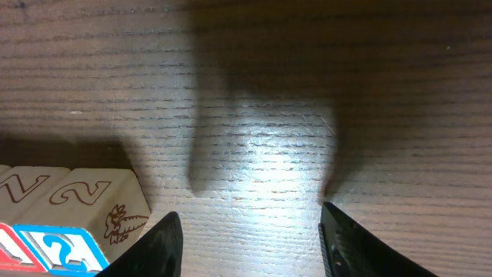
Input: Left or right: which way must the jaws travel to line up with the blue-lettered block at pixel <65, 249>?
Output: left
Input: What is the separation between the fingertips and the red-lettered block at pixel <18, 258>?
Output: approx. 8.7 cm
